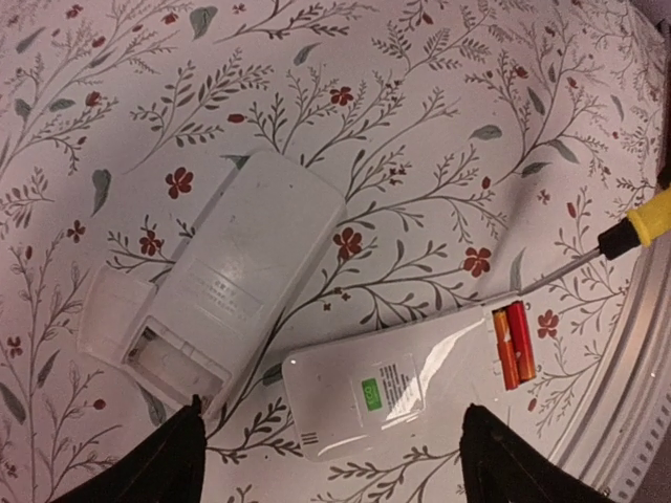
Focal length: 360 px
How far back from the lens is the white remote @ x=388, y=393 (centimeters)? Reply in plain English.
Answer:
The depth of the white remote @ x=388, y=393 is 15.4 centimeters.
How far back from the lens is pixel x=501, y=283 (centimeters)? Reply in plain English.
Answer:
The depth of pixel x=501, y=283 is 18.8 centimeters.
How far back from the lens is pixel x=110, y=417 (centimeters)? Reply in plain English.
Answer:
The depth of pixel x=110, y=417 is 15.1 centimeters.
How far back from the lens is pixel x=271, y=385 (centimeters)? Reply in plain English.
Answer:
The depth of pixel x=271, y=385 is 16.5 centimeters.
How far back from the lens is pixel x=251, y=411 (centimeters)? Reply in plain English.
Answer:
The depth of pixel x=251, y=411 is 16.2 centimeters.
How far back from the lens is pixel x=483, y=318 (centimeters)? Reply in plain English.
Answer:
The depth of pixel x=483, y=318 is 16.6 centimeters.
